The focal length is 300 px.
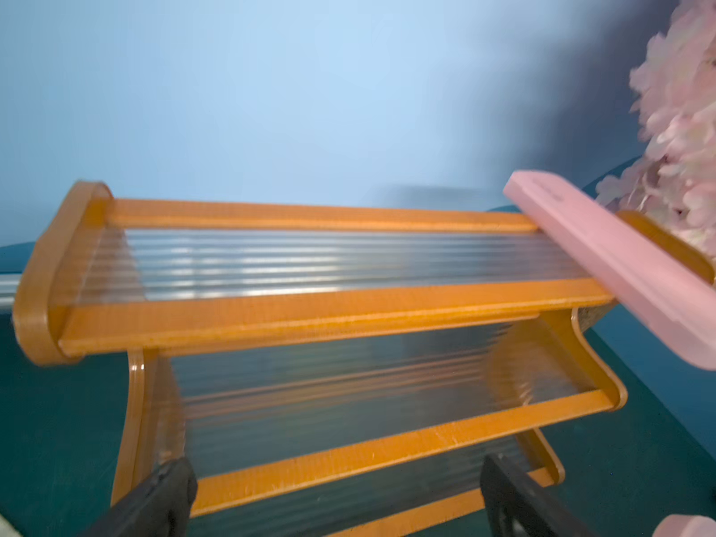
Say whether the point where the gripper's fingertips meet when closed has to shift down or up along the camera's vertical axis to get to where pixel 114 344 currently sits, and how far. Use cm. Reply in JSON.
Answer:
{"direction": "up", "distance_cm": 2.7}

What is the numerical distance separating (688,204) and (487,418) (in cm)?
30.7

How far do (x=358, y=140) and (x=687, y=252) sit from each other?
1.157ft

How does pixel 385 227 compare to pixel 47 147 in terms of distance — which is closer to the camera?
pixel 385 227

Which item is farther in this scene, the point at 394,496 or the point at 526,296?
the point at 394,496

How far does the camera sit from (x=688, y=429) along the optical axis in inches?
22.01

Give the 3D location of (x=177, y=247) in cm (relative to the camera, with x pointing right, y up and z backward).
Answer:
(-10.5, 1.1, -16.8)

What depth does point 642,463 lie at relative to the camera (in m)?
0.487

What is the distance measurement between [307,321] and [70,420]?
1.249 ft

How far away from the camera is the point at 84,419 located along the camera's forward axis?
12.70 inches

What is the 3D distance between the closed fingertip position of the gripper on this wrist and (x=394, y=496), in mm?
329

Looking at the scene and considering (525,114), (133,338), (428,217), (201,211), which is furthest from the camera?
(525,114)

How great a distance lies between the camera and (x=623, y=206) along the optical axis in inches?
16.45

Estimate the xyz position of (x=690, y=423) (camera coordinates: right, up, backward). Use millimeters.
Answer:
(591, -258, -559)

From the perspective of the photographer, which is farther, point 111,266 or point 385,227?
point 385,227

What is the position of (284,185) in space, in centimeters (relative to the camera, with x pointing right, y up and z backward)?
(-10.2, 10.5, -41.3)

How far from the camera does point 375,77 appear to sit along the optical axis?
37.5cm

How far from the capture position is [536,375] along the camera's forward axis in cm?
35.6

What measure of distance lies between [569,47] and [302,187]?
380 mm

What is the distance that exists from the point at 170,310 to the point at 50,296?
0.138ft

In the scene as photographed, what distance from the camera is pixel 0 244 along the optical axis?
0.333m

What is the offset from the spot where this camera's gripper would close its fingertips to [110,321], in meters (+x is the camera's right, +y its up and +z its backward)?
(-0.102, 0.036, -0.031)

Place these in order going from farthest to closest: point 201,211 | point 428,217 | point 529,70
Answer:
1. point 529,70
2. point 428,217
3. point 201,211

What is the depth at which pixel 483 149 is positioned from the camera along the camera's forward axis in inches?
18.85

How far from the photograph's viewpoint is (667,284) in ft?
0.767

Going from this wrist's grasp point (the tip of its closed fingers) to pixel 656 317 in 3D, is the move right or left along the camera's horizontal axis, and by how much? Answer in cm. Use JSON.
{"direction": "right", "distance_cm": 21.0}

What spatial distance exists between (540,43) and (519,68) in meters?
0.030
